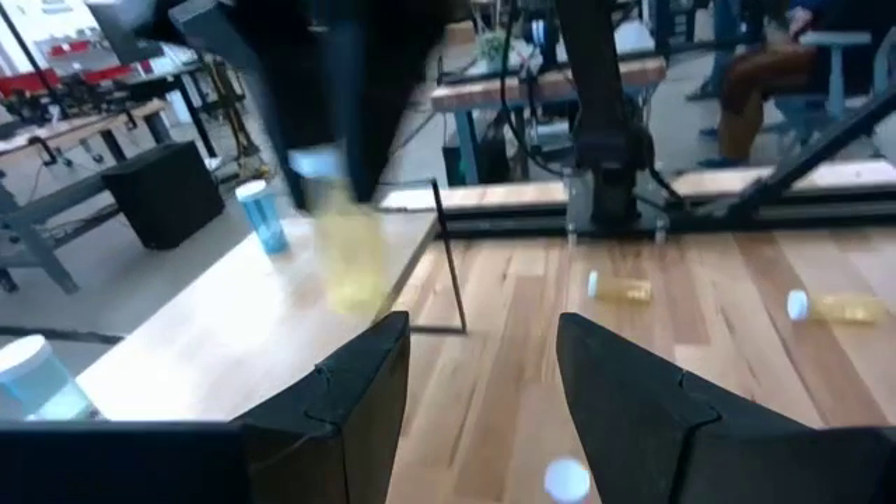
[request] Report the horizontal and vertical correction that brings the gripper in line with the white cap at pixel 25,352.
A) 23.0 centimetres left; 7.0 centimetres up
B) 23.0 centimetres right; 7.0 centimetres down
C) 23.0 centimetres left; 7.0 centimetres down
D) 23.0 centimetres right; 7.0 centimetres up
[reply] C) 23.0 centimetres left; 7.0 centimetres down
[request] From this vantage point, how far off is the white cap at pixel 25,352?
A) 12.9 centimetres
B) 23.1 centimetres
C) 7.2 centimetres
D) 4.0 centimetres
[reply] B) 23.1 centimetres
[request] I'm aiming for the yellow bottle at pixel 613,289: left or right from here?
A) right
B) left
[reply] A) right
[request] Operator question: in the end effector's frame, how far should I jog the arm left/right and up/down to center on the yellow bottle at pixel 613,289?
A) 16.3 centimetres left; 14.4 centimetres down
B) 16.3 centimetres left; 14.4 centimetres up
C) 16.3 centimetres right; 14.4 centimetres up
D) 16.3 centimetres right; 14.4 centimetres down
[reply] D) 16.3 centimetres right; 14.4 centimetres down
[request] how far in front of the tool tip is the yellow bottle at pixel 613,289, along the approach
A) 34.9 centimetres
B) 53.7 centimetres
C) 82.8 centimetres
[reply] A) 34.9 centimetres
